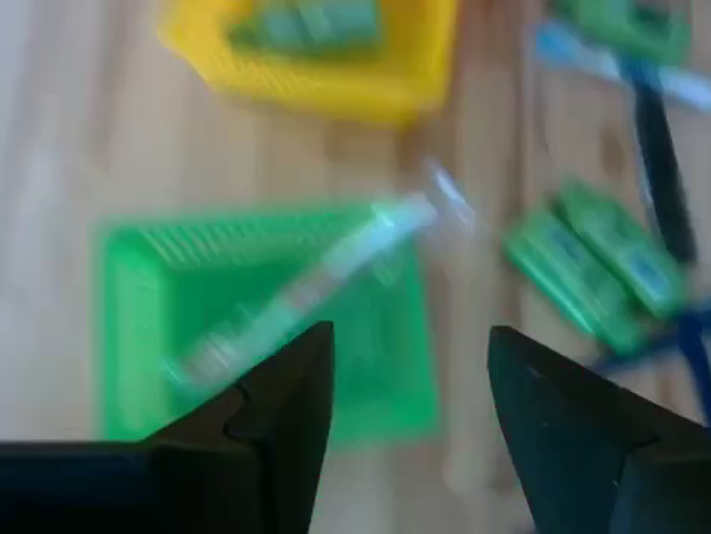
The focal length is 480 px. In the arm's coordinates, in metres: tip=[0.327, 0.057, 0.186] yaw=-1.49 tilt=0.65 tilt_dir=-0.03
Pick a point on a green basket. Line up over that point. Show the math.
Green basket: pixel (141, 318)
Going straight down, the gripper lands at: (370, 391)
Error right in the image ≈ -0.111 m
Error up in the image ≈ 0.032 m
Image right, in the arm's axes = (cos(yaw), sin(yaw)) = (cos(-1.49), sin(-1.49)) = (0.081, -0.997)
Image up, in the arm's axes = (-sin(yaw), cos(yaw)) = (0.997, 0.081)
Move = error right × image right + error up × image up = -0.111 × (0.081, -0.997) + 0.032 × (0.997, 0.081) = (0.023, 0.113) m
Target = tip + move = (0.327, 0.057) + (0.023, 0.113) = (0.350, 0.170) m
Distance to move = √(0.023² + 0.113²) = 0.115 m
Lined up before moving (within 0.02 m)? 0.115 ≥ 0.02, so no
